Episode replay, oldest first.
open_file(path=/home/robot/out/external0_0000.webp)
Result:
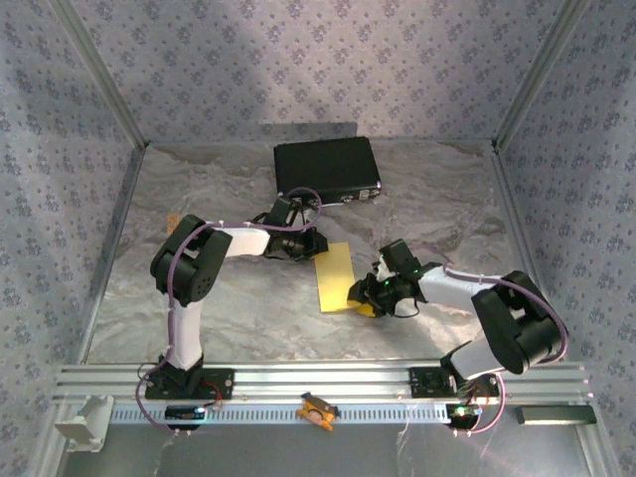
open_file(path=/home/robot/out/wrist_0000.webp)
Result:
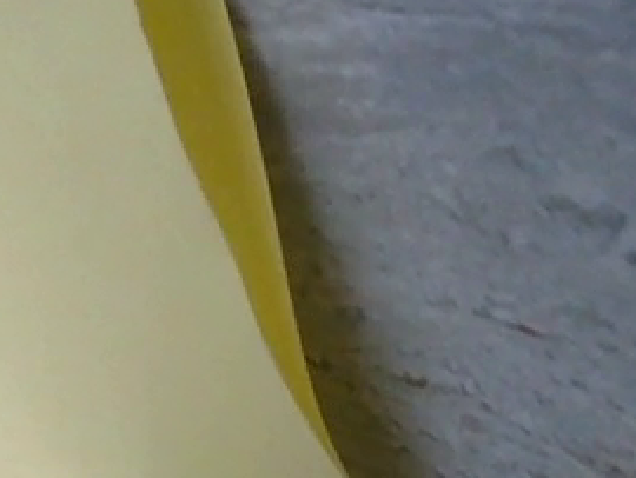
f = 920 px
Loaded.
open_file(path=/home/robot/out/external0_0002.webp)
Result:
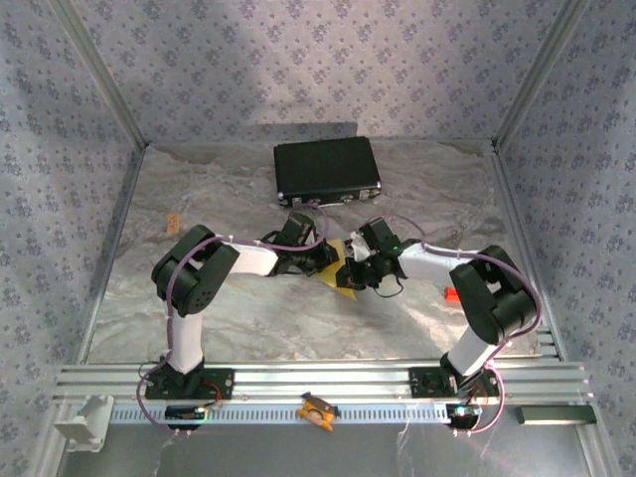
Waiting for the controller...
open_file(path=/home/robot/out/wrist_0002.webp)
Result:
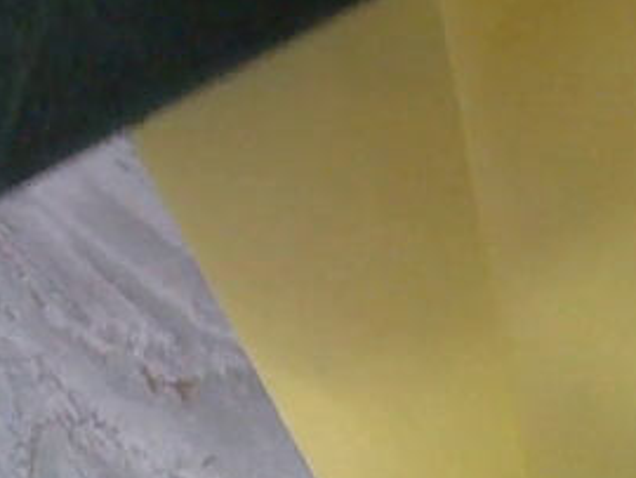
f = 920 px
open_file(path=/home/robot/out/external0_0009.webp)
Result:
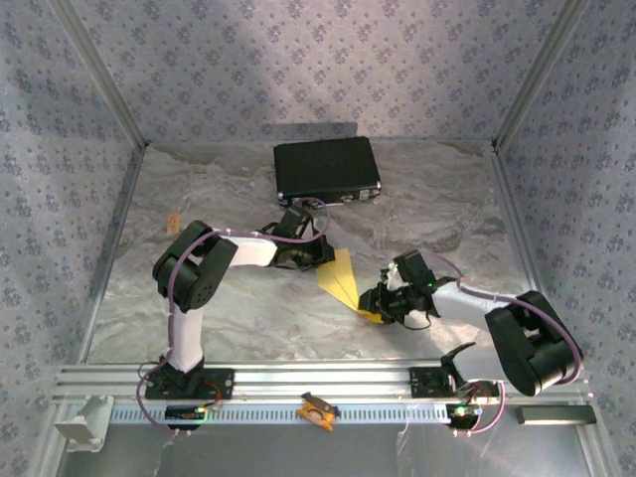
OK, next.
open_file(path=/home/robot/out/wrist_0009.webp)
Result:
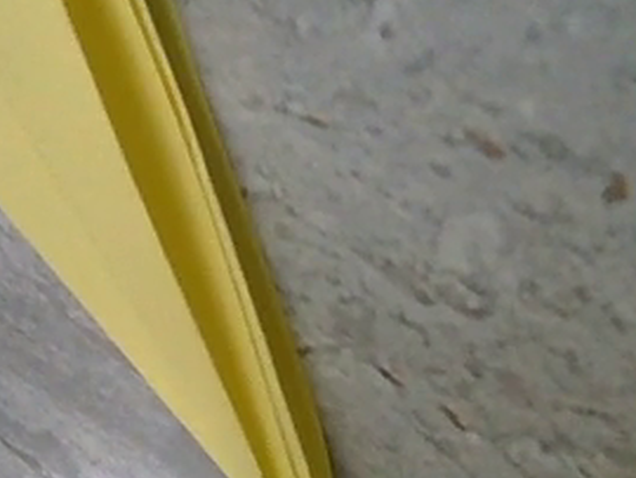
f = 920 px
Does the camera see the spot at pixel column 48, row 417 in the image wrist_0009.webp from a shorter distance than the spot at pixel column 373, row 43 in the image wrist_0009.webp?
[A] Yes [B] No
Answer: B
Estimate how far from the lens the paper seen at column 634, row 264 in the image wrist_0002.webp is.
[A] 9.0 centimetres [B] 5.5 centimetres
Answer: A
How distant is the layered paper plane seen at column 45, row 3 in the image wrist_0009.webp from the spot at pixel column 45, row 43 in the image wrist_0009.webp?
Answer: 0.5 centimetres
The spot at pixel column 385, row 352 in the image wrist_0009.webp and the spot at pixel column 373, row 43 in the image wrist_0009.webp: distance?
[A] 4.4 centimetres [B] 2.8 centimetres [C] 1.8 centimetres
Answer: B
